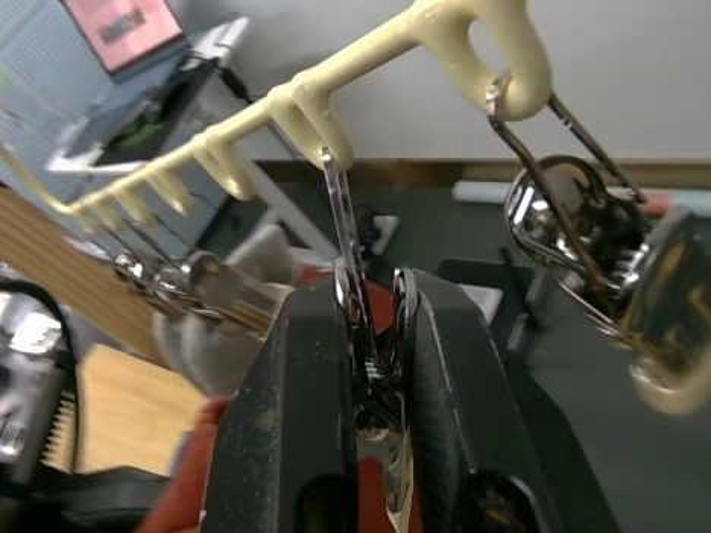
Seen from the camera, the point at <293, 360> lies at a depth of 7.1 cm.
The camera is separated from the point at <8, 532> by 17.2 cm.
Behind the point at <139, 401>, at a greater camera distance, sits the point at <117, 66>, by 79.4 cm.
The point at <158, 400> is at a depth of 52.0 cm.
